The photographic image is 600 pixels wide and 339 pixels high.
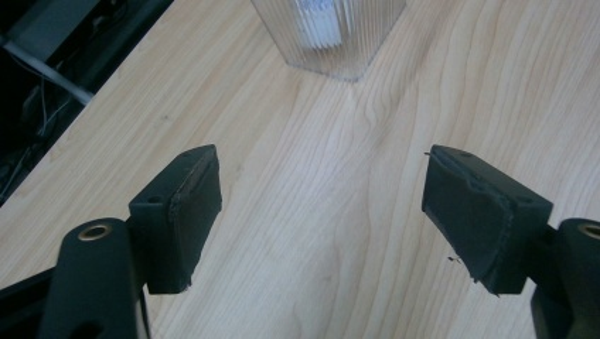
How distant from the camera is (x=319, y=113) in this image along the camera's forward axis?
258 millimetres

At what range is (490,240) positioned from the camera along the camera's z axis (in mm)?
75

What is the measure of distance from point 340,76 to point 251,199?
12.8cm

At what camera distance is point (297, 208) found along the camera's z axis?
229 mm

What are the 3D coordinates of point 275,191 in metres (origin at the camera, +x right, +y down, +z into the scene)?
(-0.020, 0.017, 0.241)

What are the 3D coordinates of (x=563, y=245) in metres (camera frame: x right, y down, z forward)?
(0.054, 0.016, 0.063)

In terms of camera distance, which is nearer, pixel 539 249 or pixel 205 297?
pixel 539 249

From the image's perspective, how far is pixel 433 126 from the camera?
0.222m

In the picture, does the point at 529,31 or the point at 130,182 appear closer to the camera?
the point at 529,31

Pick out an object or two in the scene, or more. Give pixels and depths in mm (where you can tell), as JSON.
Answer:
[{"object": "tube", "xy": [317, 13]}, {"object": "box", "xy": [329, 34], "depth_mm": 223}]

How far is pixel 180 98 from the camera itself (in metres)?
0.319

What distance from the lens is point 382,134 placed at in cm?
23.2

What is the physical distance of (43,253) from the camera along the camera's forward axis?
0.292 metres

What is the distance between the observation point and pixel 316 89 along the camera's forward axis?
0.269 meters

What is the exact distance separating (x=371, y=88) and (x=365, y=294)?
0.518ft

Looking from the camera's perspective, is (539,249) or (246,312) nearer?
(539,249)

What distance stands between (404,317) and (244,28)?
310 millimetres
